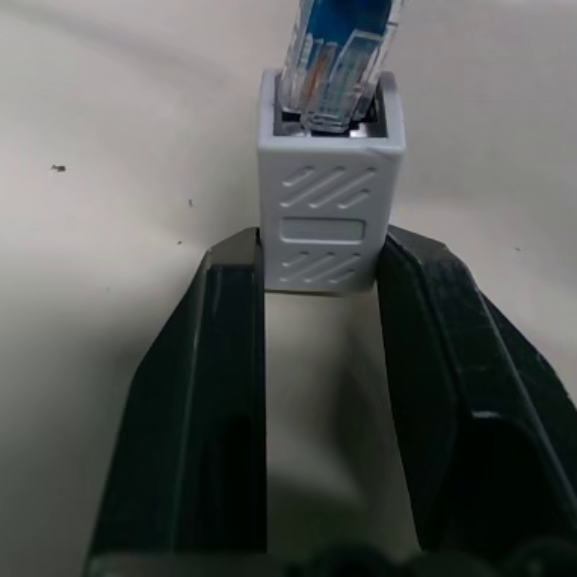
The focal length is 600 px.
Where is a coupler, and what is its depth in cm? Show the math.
Pixel: (327, 191)
Edges: (258, 182), (396, 184)
Size in pixels = √((396 - 258)² + (184 - 182)²) = 138 px
Real size ≈ 1.9 cm
Depth = focal length × real size / size in pixels = 600 × 1.9 / 138 = 8.3 cm
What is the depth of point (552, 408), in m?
0.062
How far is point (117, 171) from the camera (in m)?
0.126
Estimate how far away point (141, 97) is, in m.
0.143
